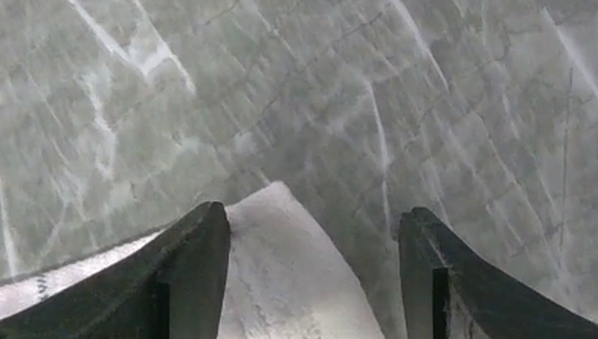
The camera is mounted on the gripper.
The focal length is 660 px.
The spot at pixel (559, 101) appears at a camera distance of 14 cm.
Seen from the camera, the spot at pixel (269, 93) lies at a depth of 15 cm.
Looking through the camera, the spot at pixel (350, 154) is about 15 cm away.
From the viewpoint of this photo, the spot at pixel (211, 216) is 14 cm away.
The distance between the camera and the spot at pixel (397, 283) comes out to 15 cm.
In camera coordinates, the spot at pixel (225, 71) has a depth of 15 cm.
